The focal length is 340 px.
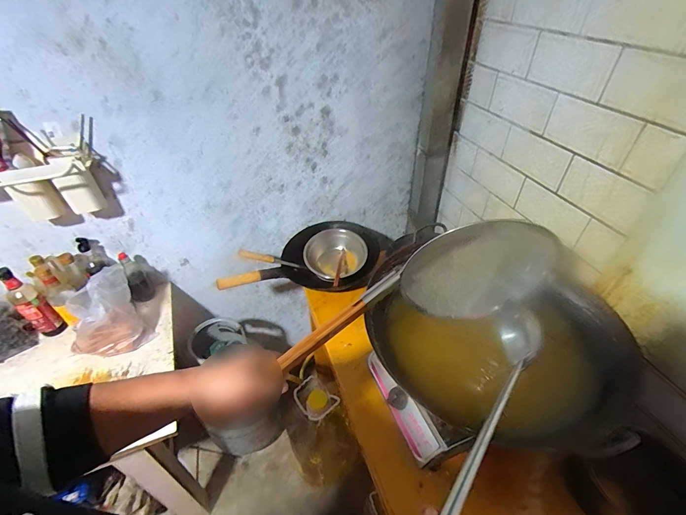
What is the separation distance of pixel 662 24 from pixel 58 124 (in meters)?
1.286

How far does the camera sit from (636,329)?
2.410 feet

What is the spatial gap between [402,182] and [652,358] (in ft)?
2.888

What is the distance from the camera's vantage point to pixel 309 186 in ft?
3.862

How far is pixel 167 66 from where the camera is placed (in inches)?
32.73

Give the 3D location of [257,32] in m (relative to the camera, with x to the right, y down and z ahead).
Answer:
(-0.210, -0.556, 0.834)

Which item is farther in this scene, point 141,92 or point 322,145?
point 322,145

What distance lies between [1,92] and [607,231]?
1.528 m

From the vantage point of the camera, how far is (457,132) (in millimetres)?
1139

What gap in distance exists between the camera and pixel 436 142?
1.137 m

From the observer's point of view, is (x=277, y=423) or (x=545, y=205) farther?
(x=277, y=423)

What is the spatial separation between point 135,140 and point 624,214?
119.6cm

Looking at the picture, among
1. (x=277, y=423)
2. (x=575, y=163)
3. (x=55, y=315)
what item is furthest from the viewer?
(x=277, y=423)

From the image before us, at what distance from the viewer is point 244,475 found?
1483 millimetres

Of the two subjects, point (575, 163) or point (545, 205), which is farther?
point (545, 205)

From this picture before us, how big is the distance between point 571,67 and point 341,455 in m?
1.445

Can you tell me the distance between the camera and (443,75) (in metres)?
1.021

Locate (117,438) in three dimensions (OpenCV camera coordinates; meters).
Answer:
(-0.273, 0.219, 0.409)

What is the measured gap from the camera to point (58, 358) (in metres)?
0.994

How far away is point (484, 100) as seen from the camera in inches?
38.85

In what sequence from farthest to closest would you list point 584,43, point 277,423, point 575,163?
point 277,423 → point 575,163 → point 584,43

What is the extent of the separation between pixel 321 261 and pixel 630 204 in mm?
872

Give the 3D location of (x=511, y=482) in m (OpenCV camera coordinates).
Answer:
(0.374, 0.500, 0.750)
